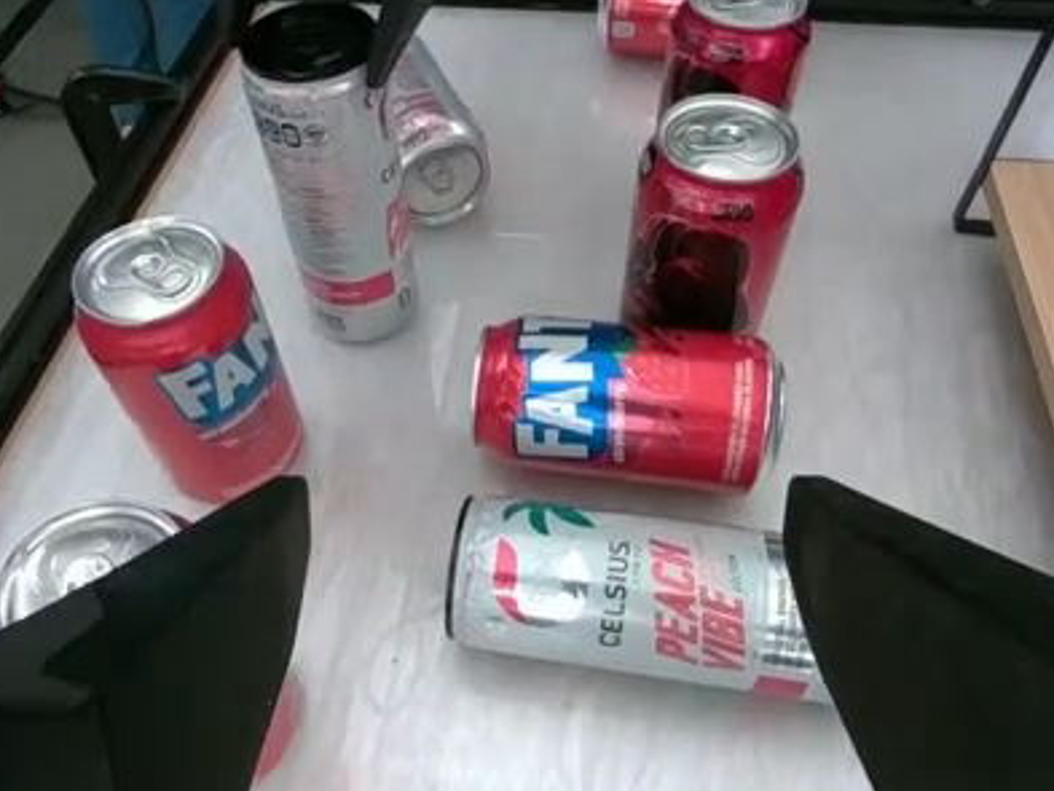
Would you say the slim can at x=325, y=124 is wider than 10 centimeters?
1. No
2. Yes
1

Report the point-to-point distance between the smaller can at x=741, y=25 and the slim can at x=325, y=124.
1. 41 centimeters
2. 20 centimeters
2

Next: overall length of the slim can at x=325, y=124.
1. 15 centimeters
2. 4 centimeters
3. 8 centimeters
1

